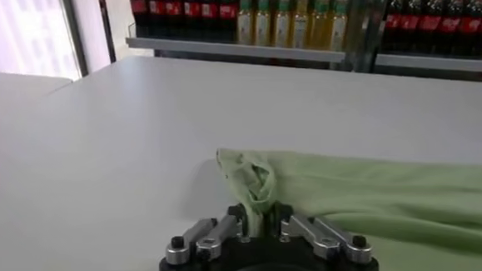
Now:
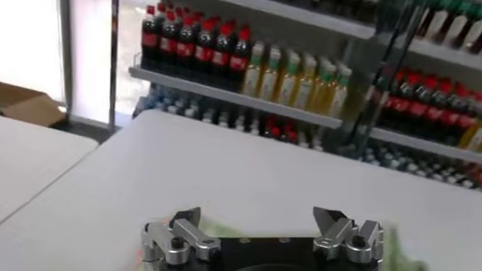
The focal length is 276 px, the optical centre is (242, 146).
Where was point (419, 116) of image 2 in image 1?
[432, 31]
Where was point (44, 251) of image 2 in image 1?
[13, 149]
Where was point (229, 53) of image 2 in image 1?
[217, 3]
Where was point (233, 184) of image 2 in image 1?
[202, 97]
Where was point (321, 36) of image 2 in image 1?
out of view
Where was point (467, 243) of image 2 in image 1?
[456, 120]
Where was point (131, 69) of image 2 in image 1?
[127, 40]
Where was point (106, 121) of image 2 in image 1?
hidden
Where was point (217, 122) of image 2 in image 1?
hidden
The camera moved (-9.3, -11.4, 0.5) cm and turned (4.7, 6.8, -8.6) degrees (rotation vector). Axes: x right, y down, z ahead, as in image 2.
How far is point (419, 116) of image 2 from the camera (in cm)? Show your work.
In image 1: (432, 31)
Lens distortion: small
Without the rotation = (432, 31) rotated by (-4.7, -6.8, 8.6) degrees = (395, 88)
Parallax in y = 88 − 116 = -28 px
Pixels from centre = 88 − 146 = -58 px
Depth = (focal length × move down − pixels from centre × move ahead) ÷ parallax = (276 × (-11.4) − (-58) × 0.5) ÷ (-28) = (-3146.4 − (-29)) ÷ (-28) = -3117.4 ÷ (-28) = 111.3 cm
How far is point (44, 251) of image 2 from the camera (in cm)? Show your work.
In image 1: (13, 149)
Lens distortion: small
Without the rotation = (13, 149) rotated by (-4.7, -6.8, 8.6) degrees = (-48, 132)
Parallax in y = 132 − 251 = -119 px
Pixels from centre = 132 − 146 = -14 px
Depth = (focal length × move down − pixels from centre × move ahead) ÷ parallax = (276 × (-11.4) − (-14) × 0.5) ÷ (-119) = (-3146.4 − (-7)) ÷ (-119) = -3139.4 ÷ (-119) = 26.4 cm
